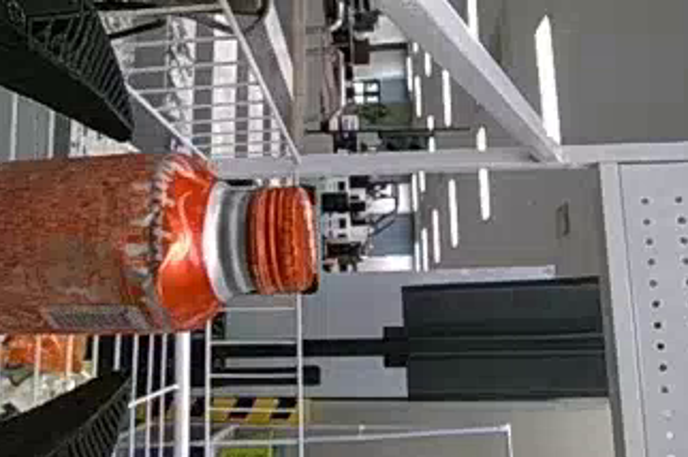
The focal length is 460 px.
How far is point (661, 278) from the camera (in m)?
0.35
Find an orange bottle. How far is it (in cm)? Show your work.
Pixel: (101, 244)
Edge pixels: (122, 156), (122, 332)
Size in the image = 332 - 156 = 176 px
Real size ≈ 5.8 cm
Depth = focal length × real size / size in the image = 460 × 5.8 / 176 = 15.2 cm
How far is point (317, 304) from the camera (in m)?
2.08
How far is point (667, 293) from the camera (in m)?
0.35
